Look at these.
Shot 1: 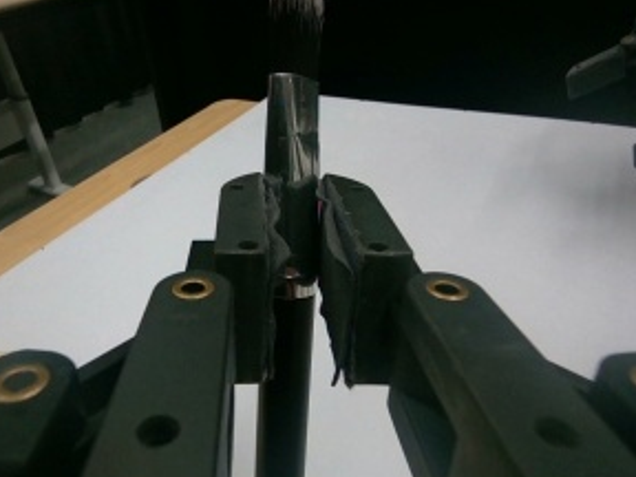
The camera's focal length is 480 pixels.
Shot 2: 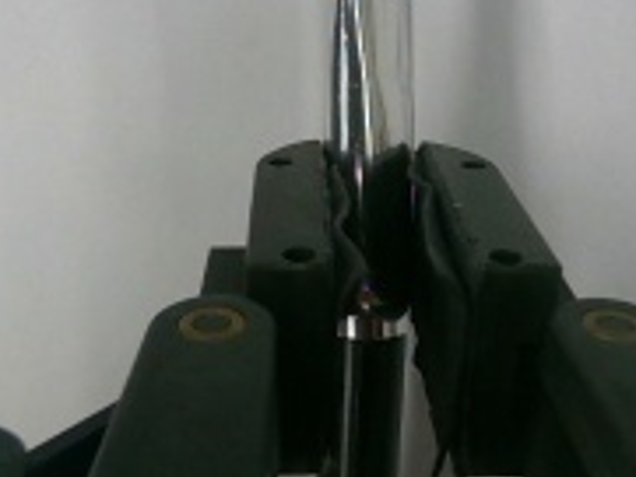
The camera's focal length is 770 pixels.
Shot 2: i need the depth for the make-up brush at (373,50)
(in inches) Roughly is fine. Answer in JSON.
{"estimate_in": 4}
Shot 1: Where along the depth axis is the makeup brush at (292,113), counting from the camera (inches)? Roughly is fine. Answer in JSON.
{"estimate_in": 4}
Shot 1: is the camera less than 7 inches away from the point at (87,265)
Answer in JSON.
{"estimate": false}
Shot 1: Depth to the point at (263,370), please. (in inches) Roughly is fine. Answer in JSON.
{"estimate_in": 3}
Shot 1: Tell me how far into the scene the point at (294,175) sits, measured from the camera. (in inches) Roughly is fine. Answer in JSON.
{"estimate_in": 4}
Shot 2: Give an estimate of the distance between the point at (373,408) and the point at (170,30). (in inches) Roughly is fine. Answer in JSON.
{"estimate_in": 3}
